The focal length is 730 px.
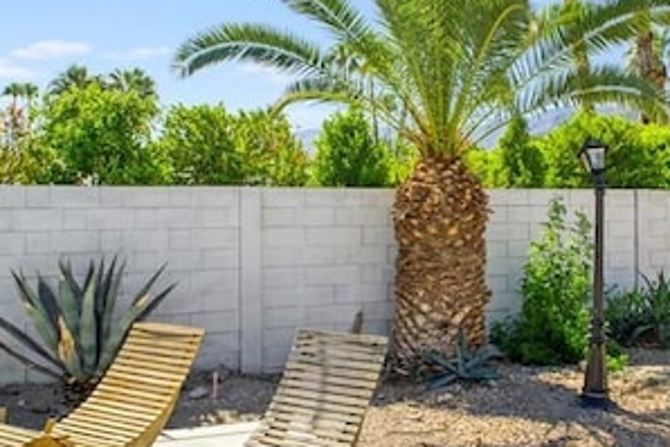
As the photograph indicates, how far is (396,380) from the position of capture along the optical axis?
758cm

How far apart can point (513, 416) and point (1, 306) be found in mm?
4793

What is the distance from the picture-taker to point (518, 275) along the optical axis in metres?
9.25

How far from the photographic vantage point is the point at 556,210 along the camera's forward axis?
922 cm

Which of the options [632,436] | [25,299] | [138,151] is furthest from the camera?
[138,151]

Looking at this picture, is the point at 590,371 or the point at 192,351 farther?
the point at 590,371

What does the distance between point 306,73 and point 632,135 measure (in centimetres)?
553

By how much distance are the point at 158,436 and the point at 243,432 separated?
0.81m

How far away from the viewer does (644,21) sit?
742 cm

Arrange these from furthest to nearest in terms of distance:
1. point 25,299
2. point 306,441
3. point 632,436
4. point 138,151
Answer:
point 138,151 > point 25,299 > point 632,436 > point 306,441

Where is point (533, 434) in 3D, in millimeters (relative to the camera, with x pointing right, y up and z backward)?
(1566, -1650, -5715)

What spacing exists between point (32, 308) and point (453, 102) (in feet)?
14.6

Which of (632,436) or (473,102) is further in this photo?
(473,102)

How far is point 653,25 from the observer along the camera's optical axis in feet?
25.0

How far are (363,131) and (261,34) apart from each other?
1.75m

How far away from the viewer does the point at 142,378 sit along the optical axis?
5.18 m

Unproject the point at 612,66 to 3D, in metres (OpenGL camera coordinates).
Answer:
(3.10, 1.76, -7.91)

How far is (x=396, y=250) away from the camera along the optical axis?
856 cm

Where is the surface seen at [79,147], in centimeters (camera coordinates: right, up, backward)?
(-263, 80, -779)

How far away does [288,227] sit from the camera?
8150 mm

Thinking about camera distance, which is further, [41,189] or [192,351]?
[41,189]

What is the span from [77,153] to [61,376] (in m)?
2.46

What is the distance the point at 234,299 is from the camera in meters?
7.91
